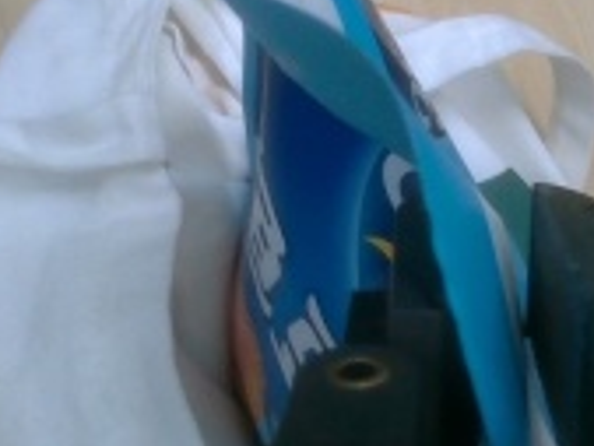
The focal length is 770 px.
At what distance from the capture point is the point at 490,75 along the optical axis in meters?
0.303

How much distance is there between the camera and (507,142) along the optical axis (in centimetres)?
29.0

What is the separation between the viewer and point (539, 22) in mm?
360

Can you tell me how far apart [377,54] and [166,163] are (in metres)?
0.178

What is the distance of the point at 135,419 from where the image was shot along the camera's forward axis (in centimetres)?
23.3

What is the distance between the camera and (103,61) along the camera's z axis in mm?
281

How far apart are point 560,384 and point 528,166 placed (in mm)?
225

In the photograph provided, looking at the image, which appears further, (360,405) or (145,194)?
(145,194)

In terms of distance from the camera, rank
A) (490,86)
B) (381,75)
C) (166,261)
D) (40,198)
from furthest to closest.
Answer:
(490,86) → (40,198) → (166,261) → (381,75)

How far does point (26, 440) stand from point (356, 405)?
0.198 meters

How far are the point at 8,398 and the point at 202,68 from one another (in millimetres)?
127

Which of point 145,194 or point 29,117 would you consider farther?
point 29,117

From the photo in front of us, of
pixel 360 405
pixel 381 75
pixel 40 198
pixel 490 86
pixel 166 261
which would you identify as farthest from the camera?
pixel 490 86

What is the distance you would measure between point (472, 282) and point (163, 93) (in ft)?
0.677

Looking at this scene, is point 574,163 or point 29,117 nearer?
point 29,117

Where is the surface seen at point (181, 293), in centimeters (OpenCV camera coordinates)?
(-3.5, 2.2, 25.1)

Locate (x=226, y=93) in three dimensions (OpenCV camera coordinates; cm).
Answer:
(-2.4, -4.8, 28.6)

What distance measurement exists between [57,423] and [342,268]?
0.132m

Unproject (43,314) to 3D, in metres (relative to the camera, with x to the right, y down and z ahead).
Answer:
(-0.075, 0.027, 0.247)

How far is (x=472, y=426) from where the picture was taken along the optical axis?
0.268 feet

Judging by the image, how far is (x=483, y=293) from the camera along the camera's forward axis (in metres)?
0.086

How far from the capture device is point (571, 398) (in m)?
0.075

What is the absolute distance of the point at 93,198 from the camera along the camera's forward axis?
0.857ft
